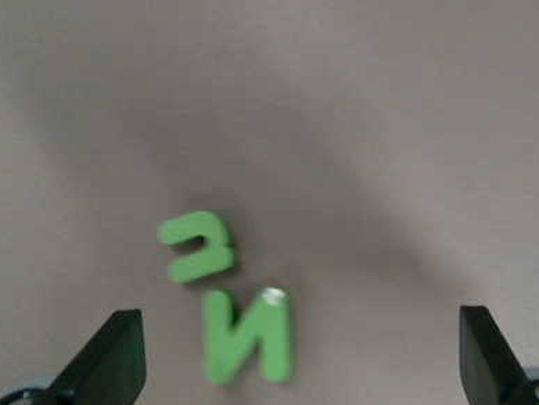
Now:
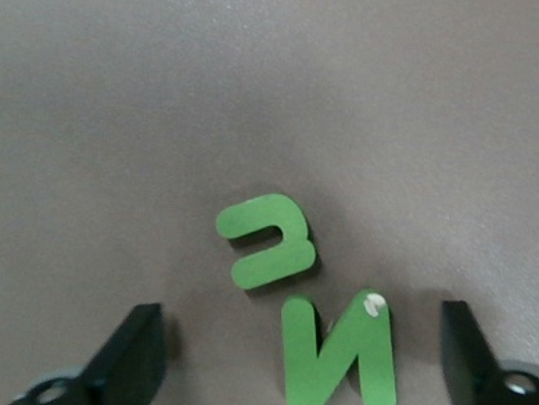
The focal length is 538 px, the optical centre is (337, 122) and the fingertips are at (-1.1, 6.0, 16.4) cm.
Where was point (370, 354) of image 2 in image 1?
[271, 334]
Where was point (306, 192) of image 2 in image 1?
[230, 208]
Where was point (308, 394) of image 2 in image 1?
[223, 364]
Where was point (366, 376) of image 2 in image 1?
[267, 351]
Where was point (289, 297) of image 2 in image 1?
[211, 289]
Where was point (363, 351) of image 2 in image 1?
[266, 332]
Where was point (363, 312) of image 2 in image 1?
[266, 302]
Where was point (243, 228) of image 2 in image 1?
[177, 236]
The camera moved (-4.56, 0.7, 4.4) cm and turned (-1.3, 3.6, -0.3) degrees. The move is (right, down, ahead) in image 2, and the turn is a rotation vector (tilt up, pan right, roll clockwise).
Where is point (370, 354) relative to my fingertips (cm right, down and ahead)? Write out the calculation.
Same point in image 1: (271, 334)
Lens distortion: small
Without the rotation = (271, 334) rotated by (1.3, -3.6, 0.3) degrees = (236, 322)
Parallax in x = 236 − 370 = -134 px
Pixels from centre = 236 − 337 = -101 px
Depth = (focal length × move right − pixels from centre × move ahead) ÷ parallax = (538 × (-4.56) − (-101) × 4.4) ÷ (-134) = (-2453.28 − (-444.4)) ÷ (-134) = -2008.88 ÷ (-134) = 15.0 cm
Right of the camera = (x − centre x) × depth ÷ focal length = (370 − 337) × 15.0 ÷ 538 = 0.9 cm
Down from the camera = (y − centre y) × depth ÷ focal length = (354 − 122) × 15.0 ÷ 538 = 6.5 cm
Offset = (right, down, depth) − fingertips = (0.9, 6.5, 15.0) − (-1.1, 6.0, 16.4) = (2.0, 0.5, -1.4) cm
Between the fingers? maybe
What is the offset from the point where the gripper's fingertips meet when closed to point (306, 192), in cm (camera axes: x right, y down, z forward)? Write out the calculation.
Same point in image 1: (230, 208)
Lens distortion: small
Without the rotation = (230, 208) rotated by (1.3, -3.6, 0.3) degrees = (194, 196)
Parallax in x = 194 − 306 = -112 px
Pixels from centre = 194 − 337 = -143 px
Depth = (focal length × move right − pixels from centre × move ahead) ÷ parallax = (538 × (-4.56) − (-143) × 4.4) ÷ (-112) = (-2453.28 − (-629.2)) ÷ (-112) = -1824.08 ÷ (-112) = 16.3 cm
Right of the camera = (x − centre x) × depth ÷ focal length = (306 − 337) × 16.3 ÷ 538 = -0.9 cm
Down from the camera = (y − centre y) × depth ÷ focal length = (192 − 122) × 16.3 ÷ 538 = 2.1 cm
Offset = (right, down, depth) − fingertips = (-0.9, 2.1, 16.3) − (-1.1, 6.0, 16.4) = (0.2, -3.9, -0.1) cm
Between the fingers? no
